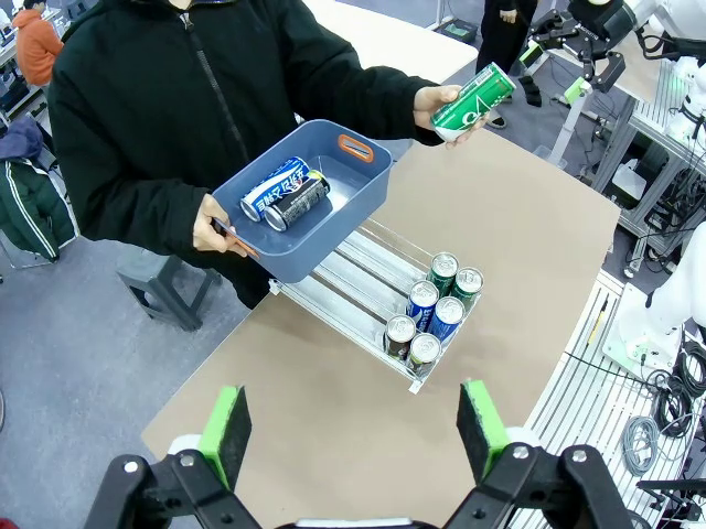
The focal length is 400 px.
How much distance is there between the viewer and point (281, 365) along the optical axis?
77.3 centimetres

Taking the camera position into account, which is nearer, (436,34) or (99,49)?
(99,49)

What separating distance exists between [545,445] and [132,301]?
75.93 inches

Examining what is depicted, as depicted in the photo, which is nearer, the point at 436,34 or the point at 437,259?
the point at 437,259

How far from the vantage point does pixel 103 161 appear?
0.556 m

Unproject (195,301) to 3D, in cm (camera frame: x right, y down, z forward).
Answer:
(-74.3, 16.3, 175.3)

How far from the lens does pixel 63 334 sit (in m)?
1.739

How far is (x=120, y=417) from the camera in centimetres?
153.7

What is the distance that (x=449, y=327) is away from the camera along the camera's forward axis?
0.681 m

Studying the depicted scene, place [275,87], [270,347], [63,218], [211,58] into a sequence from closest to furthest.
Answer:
[211,58] < [275,87] < [270,347] < [63,218]

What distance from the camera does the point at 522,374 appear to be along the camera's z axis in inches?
29.25

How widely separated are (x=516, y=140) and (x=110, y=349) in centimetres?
263.9

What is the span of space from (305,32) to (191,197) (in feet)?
1.287

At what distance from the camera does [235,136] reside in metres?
0.674

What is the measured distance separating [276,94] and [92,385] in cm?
173.1

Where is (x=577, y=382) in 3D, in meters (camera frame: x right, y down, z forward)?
(0.552, 0.289, 0.849)

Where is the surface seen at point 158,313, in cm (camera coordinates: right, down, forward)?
(-94.6, 22.7, 174.5)

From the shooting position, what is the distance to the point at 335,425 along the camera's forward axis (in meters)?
0.712

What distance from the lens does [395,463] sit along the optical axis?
26.49 inches

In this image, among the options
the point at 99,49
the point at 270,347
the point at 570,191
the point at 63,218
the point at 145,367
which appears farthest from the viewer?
the point at 63,218

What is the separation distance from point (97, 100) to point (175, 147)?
164mm

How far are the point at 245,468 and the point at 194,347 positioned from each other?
1.179 m
